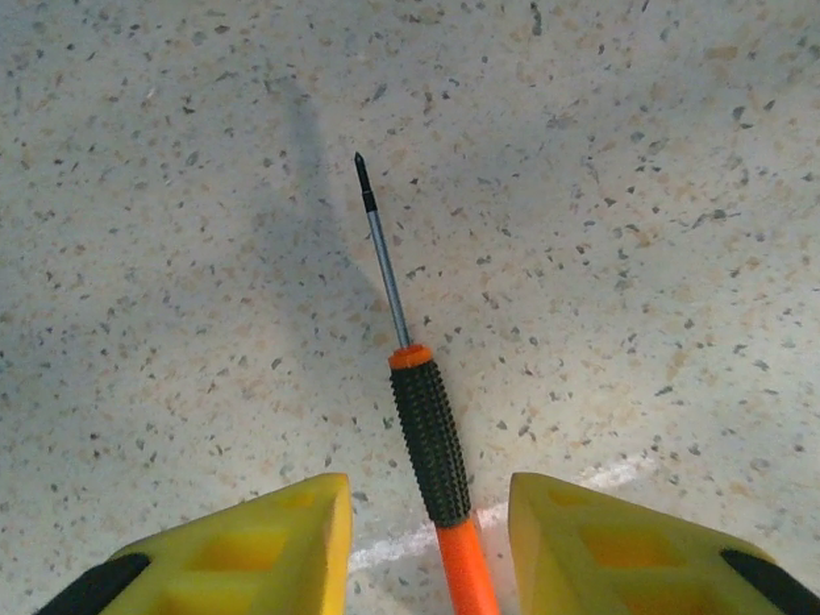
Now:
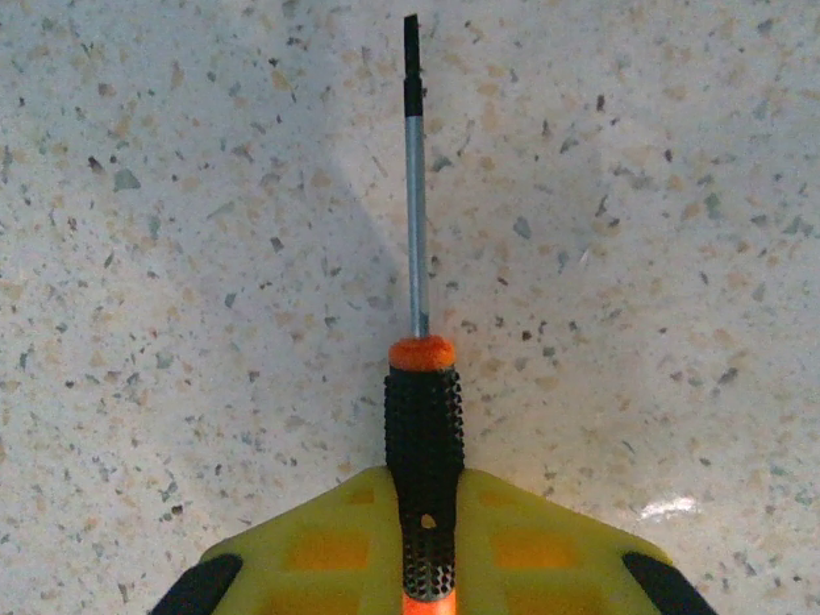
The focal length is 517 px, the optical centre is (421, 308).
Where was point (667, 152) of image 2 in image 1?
out of view
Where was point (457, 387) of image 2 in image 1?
moved
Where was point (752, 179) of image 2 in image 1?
out of view
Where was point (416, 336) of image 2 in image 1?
moved
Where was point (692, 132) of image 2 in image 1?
out of view
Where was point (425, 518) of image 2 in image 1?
moved
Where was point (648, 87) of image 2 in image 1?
out of view
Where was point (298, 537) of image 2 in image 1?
on the gripper
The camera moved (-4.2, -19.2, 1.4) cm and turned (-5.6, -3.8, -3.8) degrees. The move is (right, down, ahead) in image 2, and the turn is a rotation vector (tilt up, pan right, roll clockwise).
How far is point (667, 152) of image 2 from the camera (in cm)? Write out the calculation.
Match in image 1: out of view, so can't triangulate
Depth ≈ 8.1 cm
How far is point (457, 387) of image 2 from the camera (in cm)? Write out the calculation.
Match in image 1: it moved, so can't triangulate
Depth ≈ 8.9 cm
